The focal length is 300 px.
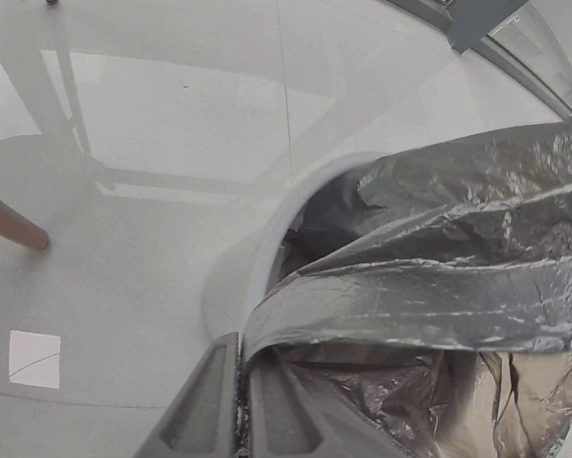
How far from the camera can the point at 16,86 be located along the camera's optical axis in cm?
28.5

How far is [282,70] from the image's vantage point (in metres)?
0.49

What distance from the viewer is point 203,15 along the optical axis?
0.45 m

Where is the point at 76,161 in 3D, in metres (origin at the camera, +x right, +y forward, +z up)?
(-0.272, 0.319, 0.083)

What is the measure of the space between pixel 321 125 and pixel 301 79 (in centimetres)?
9.9

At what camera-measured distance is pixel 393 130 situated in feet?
1.93

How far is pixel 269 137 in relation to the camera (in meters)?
0.45

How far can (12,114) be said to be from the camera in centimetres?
28.1

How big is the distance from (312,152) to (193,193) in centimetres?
21.3

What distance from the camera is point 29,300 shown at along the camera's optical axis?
0.27m

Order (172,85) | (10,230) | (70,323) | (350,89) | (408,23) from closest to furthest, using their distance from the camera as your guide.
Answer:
(10,230) → (70,323) → (172,85) → (350,89) → (408,23)

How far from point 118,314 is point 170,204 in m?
0.15

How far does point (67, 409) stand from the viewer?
0.894 feet

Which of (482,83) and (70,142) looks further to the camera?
(482,83)

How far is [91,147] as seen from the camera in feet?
1.08

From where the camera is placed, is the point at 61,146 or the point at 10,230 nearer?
the point at 10,230

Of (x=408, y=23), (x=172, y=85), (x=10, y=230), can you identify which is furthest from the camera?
(x=408, y=23)

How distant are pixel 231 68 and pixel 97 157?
267 millimetres

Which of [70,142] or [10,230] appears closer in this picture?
[10,230]

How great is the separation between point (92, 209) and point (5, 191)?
0.12 meters

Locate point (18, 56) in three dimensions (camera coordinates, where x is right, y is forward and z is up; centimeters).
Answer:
(-40.2, 28.7, 25.5)

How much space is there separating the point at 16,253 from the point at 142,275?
164 mm

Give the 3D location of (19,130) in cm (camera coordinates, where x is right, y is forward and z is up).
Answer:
(-35.6, 28.5, 12.5)
